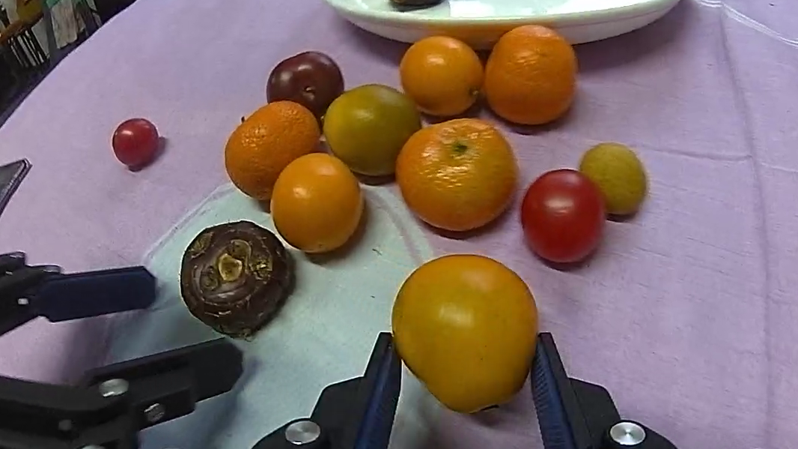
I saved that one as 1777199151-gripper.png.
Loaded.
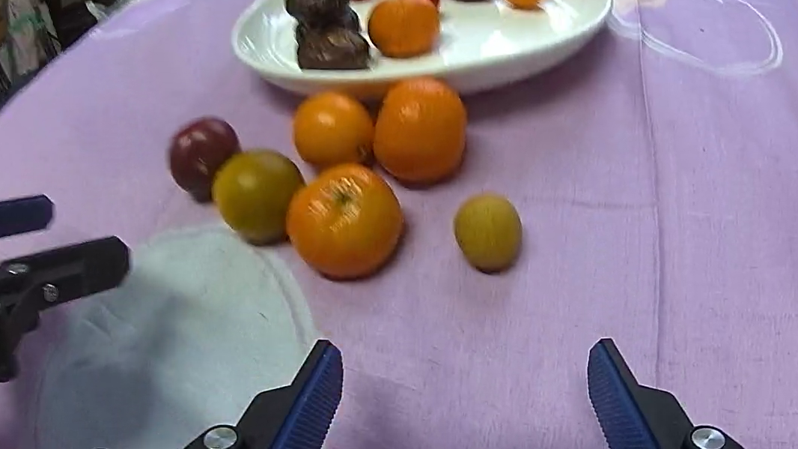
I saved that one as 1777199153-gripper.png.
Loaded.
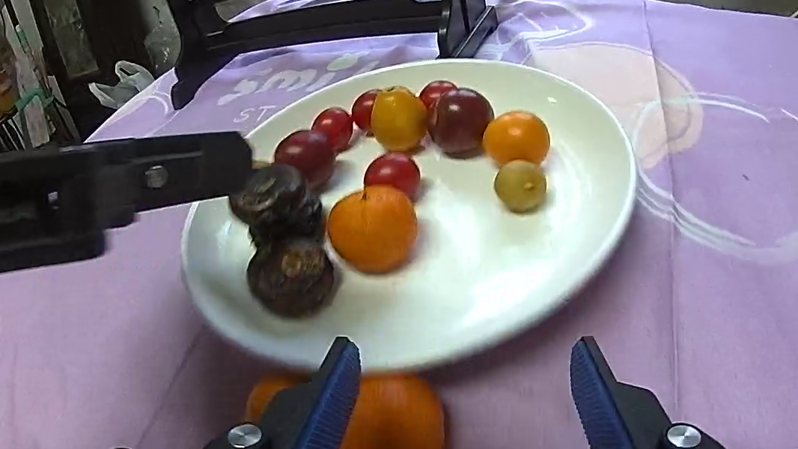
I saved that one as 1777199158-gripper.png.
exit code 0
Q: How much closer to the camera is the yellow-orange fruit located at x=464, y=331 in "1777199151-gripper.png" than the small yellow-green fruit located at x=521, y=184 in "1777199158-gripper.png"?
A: 13.0cm
